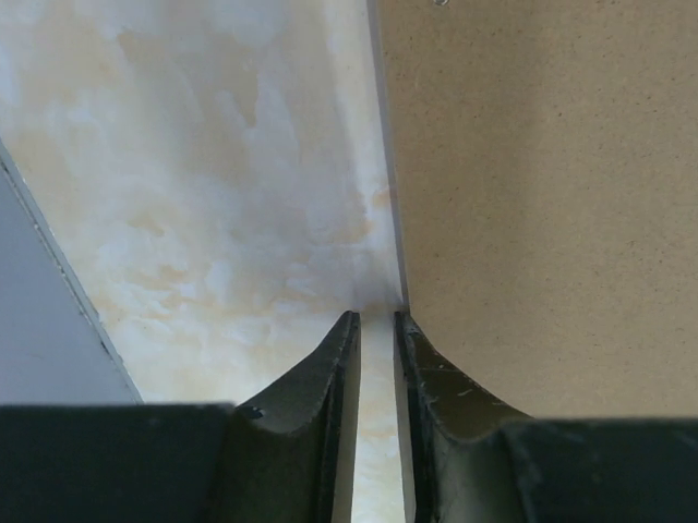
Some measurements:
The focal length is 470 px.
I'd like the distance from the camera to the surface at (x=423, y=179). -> 12.4 centimetres.
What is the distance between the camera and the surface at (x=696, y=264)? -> 11.8 centimetres.
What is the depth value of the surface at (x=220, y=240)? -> 15.0 centimetres.
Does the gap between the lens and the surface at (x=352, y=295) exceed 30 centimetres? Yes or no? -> No.
